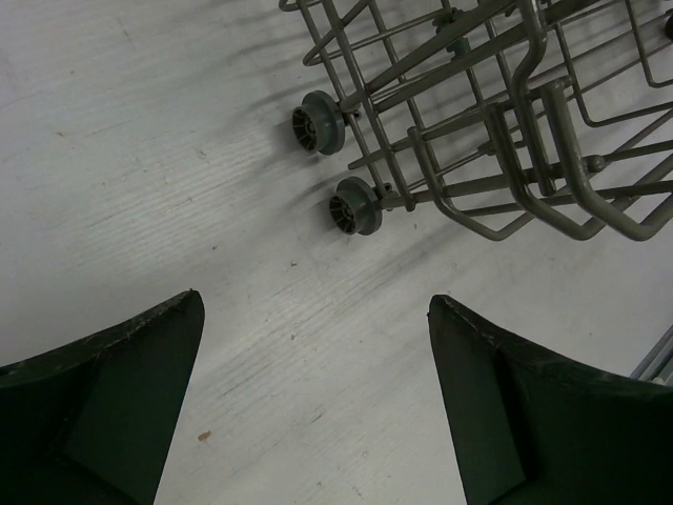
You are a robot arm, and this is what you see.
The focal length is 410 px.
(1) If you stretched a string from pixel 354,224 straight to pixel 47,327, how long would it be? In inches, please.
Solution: 6.4 inches
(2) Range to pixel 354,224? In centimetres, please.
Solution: 23.8 centimetres
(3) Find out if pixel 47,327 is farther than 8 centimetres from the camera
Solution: yes
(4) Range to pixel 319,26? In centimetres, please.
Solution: 25.9 centimetres
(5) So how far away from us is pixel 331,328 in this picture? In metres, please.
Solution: 0.257 metres
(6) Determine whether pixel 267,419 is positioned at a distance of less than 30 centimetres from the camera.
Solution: yes
